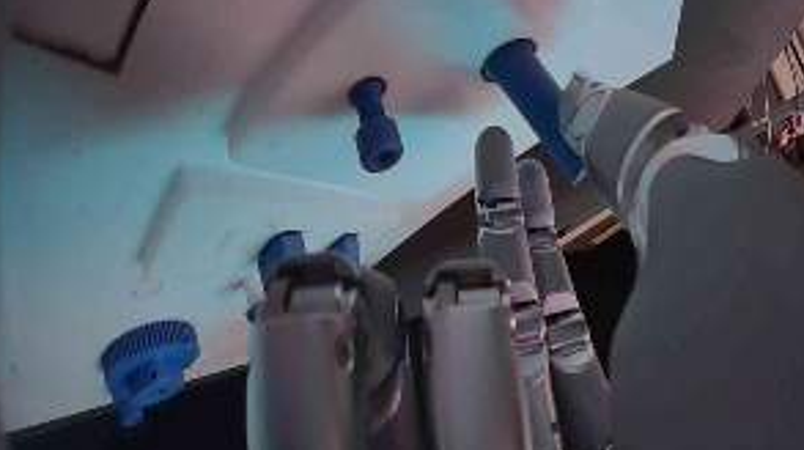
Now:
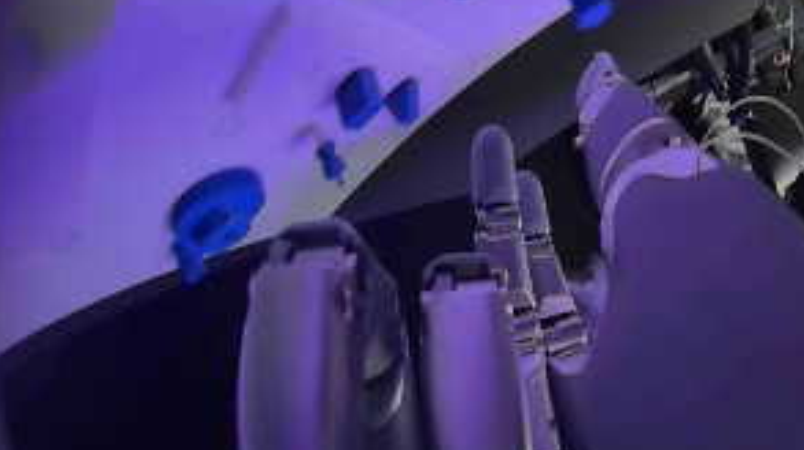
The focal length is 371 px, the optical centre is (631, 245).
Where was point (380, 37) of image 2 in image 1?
[299, 201]
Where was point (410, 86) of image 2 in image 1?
[348, 240]
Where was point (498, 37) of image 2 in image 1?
[450, 183]
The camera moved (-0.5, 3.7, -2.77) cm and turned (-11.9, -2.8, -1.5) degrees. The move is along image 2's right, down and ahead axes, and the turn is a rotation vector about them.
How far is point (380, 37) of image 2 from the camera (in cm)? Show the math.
Match in image 1: (299, 201)
Lens distortion: too large to triangulate
Depth by eye ≈ 13.6 cm
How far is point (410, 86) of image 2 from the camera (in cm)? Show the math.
Match in image 1: (348, 240)
Lens distortion: too large to triangulate
Depth by eye ≈ 18.2 cm
